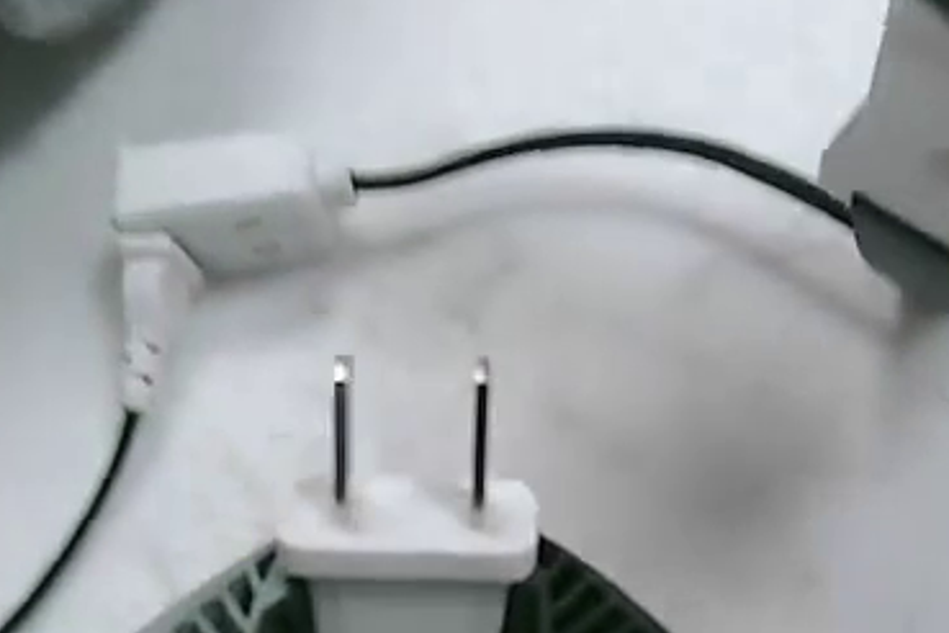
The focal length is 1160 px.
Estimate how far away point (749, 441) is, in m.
0.217
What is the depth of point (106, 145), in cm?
27.6
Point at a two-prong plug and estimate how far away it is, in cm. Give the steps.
Location: (407, 562)
Edges: (278, 543), (499, 619)
Size in the image = √((499 − 278)² + (619 − 543)²) = 234 px
True size ≈ 2.4 cm
Distance from the camera = focal length × true size ÷ size in the image = 1160 × 2.4 ÷ 234 = 11.9 cm
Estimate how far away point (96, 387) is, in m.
0.251
